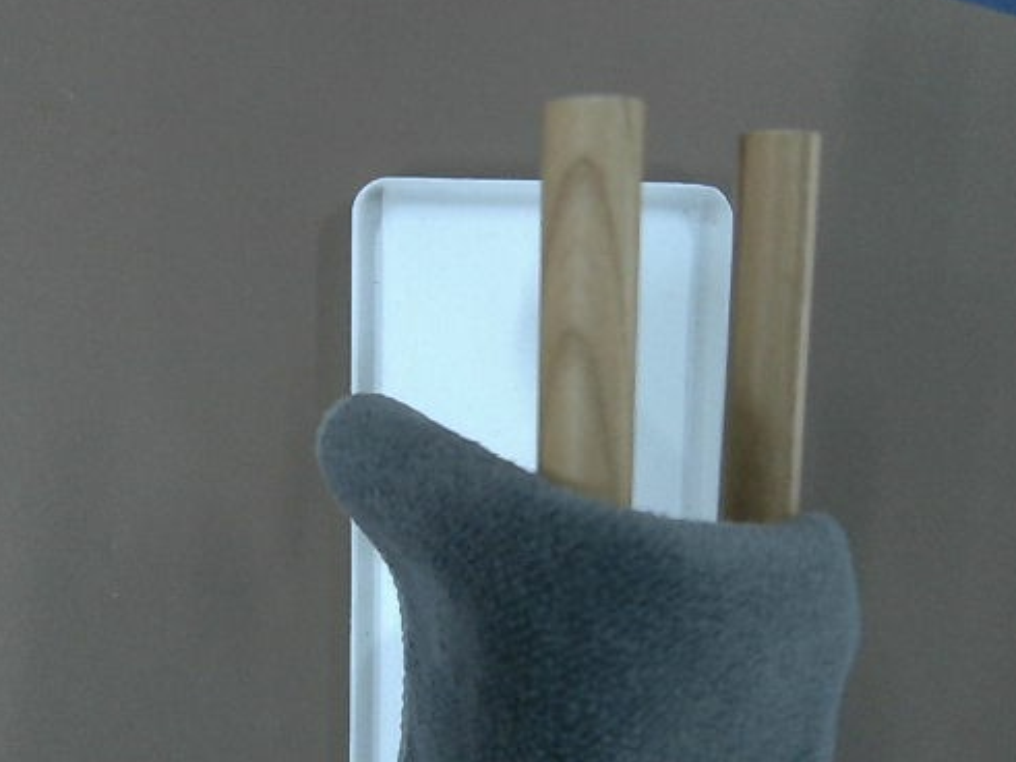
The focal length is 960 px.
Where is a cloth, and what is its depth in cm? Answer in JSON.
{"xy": [628, 676], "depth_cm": 12.5}
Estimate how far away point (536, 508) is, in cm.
12.8
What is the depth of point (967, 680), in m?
0.300
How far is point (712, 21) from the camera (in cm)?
27.2
